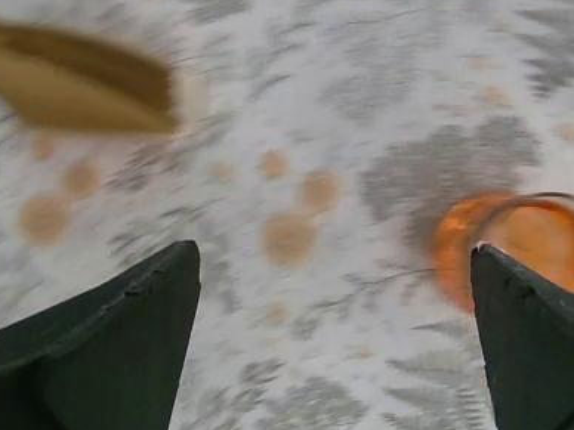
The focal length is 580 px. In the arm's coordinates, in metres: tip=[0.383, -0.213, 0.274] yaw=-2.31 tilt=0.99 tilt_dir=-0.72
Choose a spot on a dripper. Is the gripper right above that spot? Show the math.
Dripper: at (528, 244)
Where the gripper would land: (348, 252)
Error right in the picture ≈ 0.126 m
Error up in the picture ≈ 0.006 m
Picture right, in the arm's axes = (cos(yaw), sin(yaw)) = (cos(-2.31), sin(-2.31)) = (-0.674, -0.739)
Picture up, in the arm's axes = (-sin(yaw), cos(yaw)) = (0.739, -0.674)
Move = error right × picture right + error up × picture up = 0.126 × (-0.674, -0.739) + 0.006 × (0.739, -0.674) = (-0.080, -0.097) m
New position = tip + move = (0.383, -0.213) + (-0.080, -0.097) = (0.303, -0.310) m
Distance to move = √((-0.080)² + (-0.097)²) = 0.126 m
Lined up (within 0.02 m)? 0.126 ≥ 0.02, so no
